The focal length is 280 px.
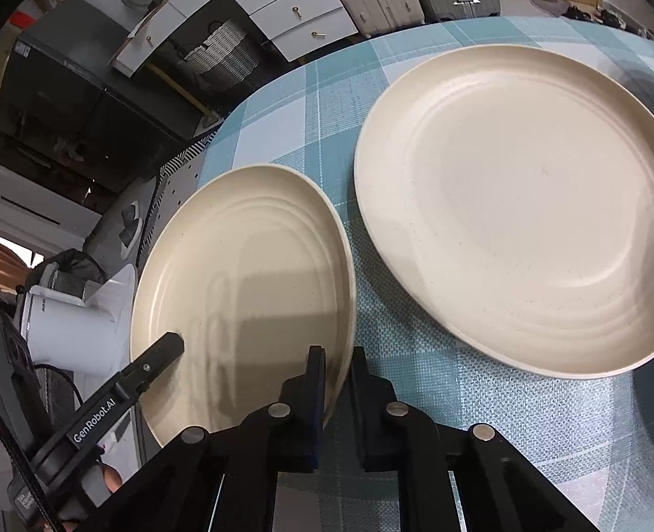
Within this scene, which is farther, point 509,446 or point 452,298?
point 452,298

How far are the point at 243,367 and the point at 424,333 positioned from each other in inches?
3.91

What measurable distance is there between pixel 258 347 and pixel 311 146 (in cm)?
13.5

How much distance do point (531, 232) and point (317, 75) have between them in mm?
224

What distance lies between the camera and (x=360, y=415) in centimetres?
7.3

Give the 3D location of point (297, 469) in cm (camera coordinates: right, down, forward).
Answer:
(-0.8, 5.3, 5.9)

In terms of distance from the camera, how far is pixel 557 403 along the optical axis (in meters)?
0.074

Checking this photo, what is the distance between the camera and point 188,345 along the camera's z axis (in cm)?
17.3

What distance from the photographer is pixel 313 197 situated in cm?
15.1

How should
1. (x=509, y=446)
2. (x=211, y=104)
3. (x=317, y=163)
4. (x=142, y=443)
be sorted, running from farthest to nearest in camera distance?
1. (x=211, y=104)
2. (x=142, y=443)
3. (x=317, y=163)
4. (x=509, y=446)

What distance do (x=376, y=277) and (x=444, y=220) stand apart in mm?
43

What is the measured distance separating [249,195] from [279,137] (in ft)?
0.201

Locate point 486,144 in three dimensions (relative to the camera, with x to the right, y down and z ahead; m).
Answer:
(0.086, -0.068, 0.125)

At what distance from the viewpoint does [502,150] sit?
11.9cm

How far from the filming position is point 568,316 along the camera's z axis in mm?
83

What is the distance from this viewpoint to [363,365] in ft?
0.321

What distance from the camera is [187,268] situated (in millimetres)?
200

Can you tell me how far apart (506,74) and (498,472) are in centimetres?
22.0

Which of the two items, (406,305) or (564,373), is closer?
(564,373)

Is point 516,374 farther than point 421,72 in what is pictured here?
No

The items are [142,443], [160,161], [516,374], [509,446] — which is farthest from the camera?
[160,161]

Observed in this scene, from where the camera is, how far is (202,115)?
140.5cm

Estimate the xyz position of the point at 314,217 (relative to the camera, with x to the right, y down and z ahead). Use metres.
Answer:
(-0.007, -0.027, 0.155)
